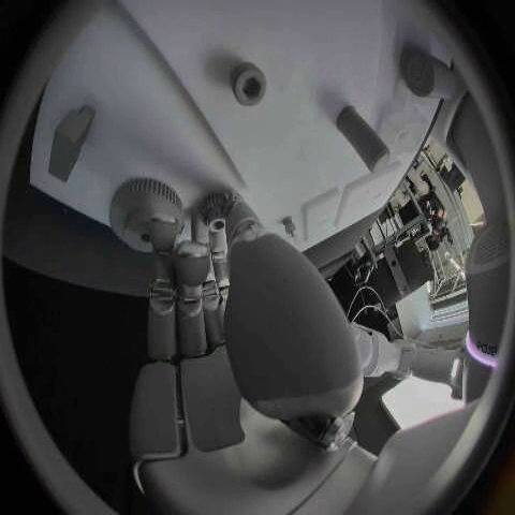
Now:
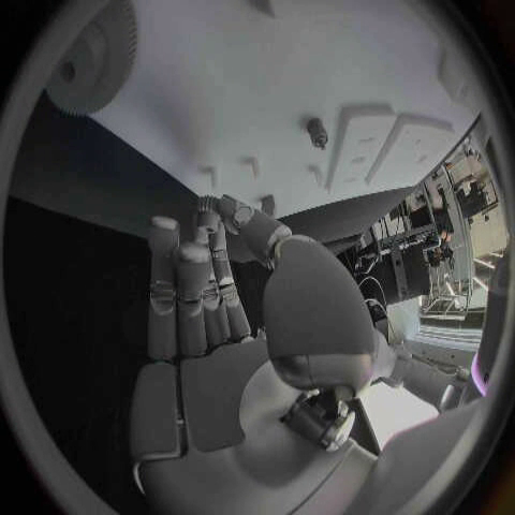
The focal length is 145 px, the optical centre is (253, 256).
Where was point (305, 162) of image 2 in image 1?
[285, 235]
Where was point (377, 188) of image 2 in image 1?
[347, 224]
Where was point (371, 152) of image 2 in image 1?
[331, 214]
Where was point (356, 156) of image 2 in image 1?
[320, 221]
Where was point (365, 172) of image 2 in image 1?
[331, 223]
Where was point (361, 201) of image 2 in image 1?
[338, 235]
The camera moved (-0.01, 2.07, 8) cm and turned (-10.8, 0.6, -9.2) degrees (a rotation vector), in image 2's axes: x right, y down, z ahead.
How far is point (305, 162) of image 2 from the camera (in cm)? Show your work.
Match in image 1: (285, 235)
Lens distortion: too large to triangulate
Estimated depth ≈ 13.6 cm
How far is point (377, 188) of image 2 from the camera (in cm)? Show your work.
Match in image 1: (347, 224)
Lens distortion: too large to triangulate
Estimated depth ≈ 18.4 cm
